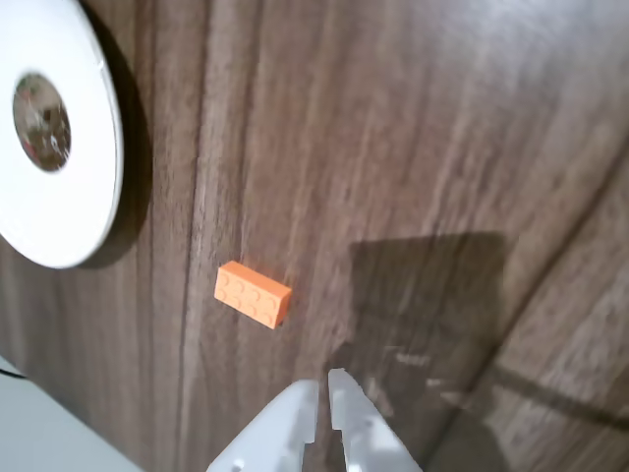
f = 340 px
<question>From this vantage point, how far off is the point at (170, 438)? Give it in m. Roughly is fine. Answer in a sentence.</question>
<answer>The distance between the lens and the point at (170, 438) is 0.25 meters.</answer>
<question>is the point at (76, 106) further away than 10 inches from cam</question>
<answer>No</answer>
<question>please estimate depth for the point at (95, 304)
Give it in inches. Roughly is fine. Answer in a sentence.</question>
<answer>Seen from the camera, the point at (95, 304) lies at a depth of 10 inches.</answer>
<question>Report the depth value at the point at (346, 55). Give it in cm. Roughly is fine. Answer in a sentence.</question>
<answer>The point at (346, 55) lies at roughly 12 centimeters from the camera.</answer>
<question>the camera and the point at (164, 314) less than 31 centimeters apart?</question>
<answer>Yes</answer>
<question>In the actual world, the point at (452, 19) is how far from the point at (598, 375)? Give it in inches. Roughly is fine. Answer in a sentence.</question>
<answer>The segment joining the point at (452, 19) and the point at (598, 375) has a length of 5 inches.</answer>
